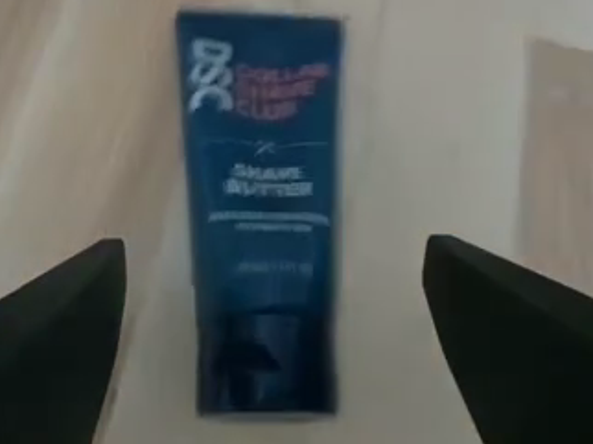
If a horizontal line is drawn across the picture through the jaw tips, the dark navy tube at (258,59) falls above it.
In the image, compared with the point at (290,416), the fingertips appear higher.
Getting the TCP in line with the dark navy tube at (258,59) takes 0.3 cm left and 2.5 cm up.
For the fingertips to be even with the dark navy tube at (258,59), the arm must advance 5.6 cm.
